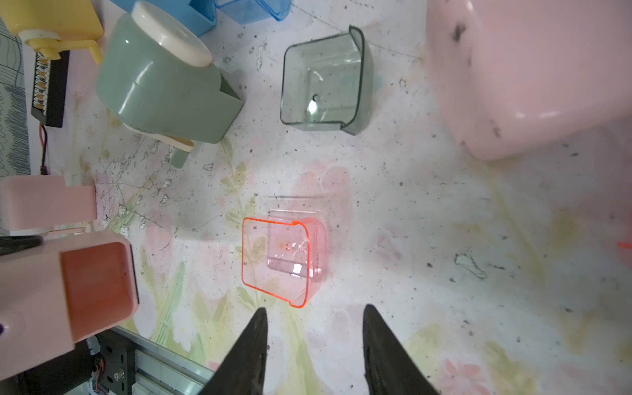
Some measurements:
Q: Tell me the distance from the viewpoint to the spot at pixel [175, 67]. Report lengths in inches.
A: 5.7 in
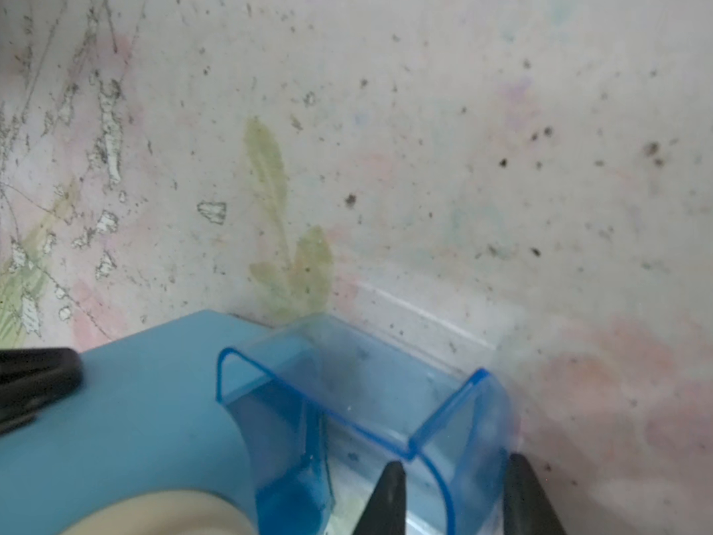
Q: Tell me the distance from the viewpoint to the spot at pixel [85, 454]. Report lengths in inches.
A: 3.9 in
